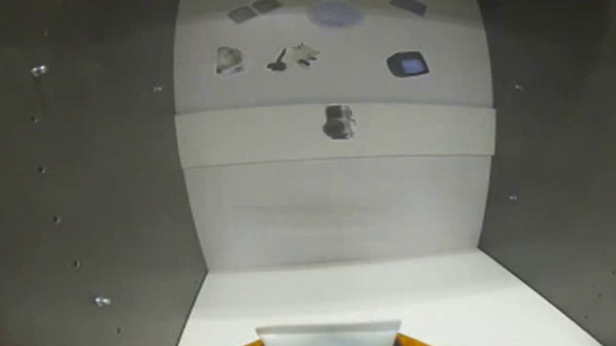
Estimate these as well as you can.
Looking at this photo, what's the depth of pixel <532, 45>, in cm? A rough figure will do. 29 cm
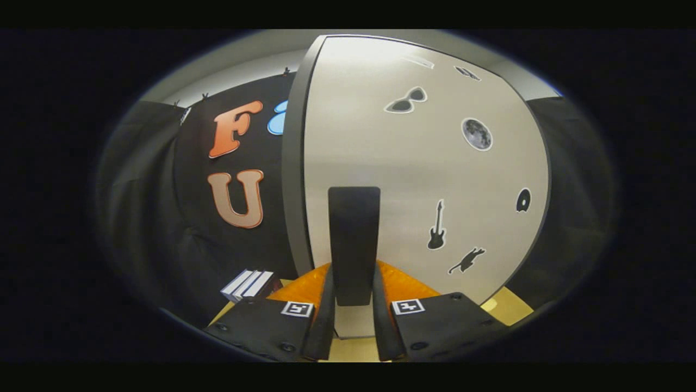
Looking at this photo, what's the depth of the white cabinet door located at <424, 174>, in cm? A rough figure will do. 13 cm
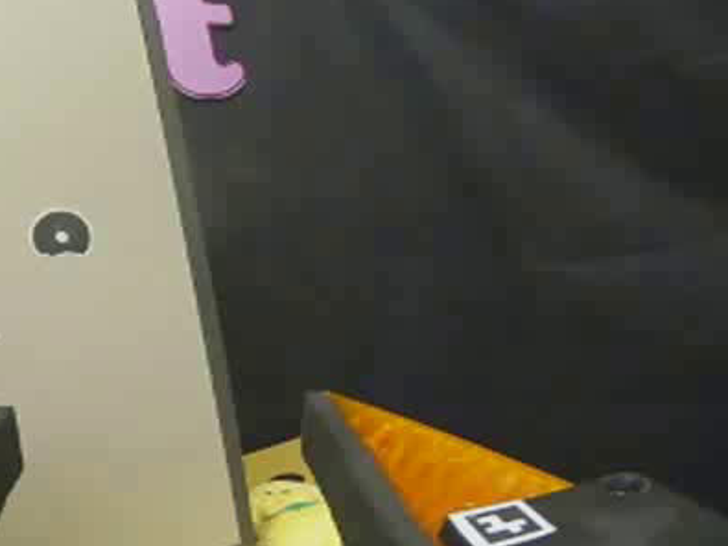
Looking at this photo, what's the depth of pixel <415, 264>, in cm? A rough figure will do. 130 cm
